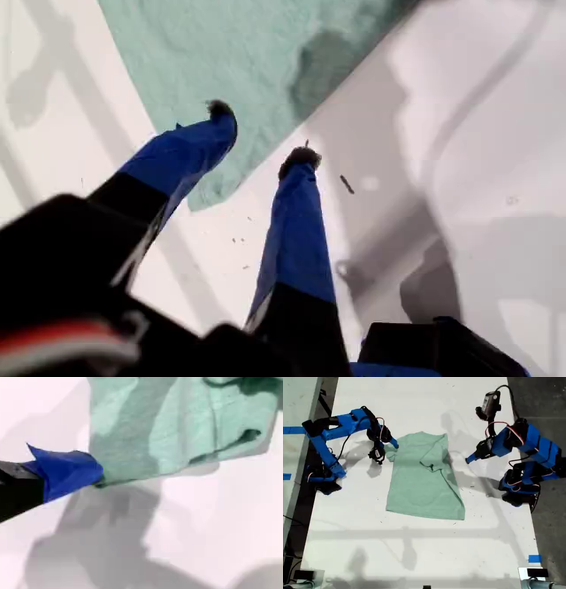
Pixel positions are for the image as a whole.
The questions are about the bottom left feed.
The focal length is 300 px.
The depth of point (28, 410) is 5.1 inches.
The distance from the camera to point (192, 586) is 3.4 inches.
Looking at point (48, 392) and point (194, 558), the one further back is point (48, 392).
In this image, the depth of point (58, 388) is roughly 4.8 inches.
